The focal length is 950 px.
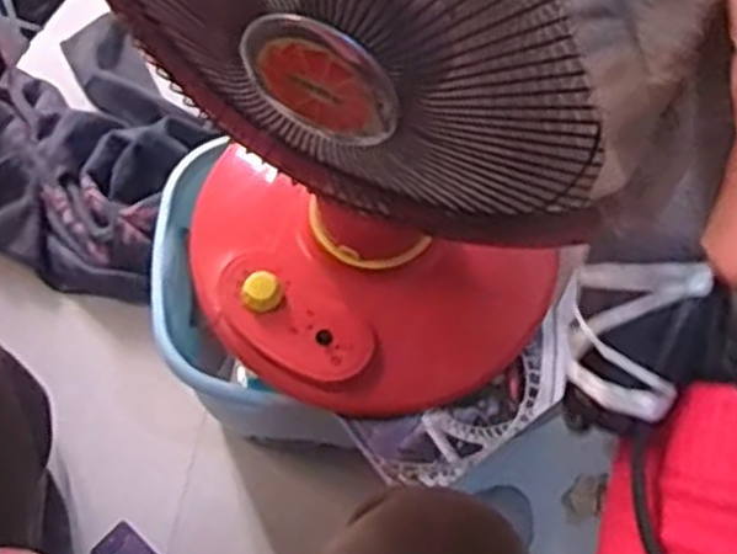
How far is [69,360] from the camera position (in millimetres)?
1115

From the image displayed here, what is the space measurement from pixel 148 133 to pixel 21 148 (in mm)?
198

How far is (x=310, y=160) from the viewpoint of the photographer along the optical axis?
70.6 centimetres

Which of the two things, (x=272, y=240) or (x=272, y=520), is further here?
(x=272, y=520)

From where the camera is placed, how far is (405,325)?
0.808 metres

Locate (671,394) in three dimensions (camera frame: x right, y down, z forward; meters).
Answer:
(0.102, 0.040, 0.325)

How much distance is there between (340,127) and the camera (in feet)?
1.726

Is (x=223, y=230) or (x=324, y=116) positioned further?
(x=223, y=230)

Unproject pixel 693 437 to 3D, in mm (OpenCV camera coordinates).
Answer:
(109, 54, 324)

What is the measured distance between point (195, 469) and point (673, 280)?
0.828 meters

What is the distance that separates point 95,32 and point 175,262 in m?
0.540

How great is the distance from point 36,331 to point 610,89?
90.2 centimetres

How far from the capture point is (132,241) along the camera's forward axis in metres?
1.108

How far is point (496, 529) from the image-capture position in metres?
0.577

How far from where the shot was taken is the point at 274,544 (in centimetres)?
101.9

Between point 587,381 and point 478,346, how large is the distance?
46.9cm

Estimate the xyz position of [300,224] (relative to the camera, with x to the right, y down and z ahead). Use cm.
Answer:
(-6.0, -4.6, 83.6)

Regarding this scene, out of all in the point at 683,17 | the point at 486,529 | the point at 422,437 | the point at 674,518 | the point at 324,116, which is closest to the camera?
the point at 674,518

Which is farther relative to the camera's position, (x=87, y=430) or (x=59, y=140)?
(x=59, y=140)

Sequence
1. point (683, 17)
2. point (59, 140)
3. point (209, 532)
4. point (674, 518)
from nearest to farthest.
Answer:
point (674, 518) < point (683, 17) < point (209, 532) < point (59, 140)

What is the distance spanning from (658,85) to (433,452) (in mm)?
479

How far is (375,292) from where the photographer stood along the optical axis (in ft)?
2.653

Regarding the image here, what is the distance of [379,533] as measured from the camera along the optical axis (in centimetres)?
60.3
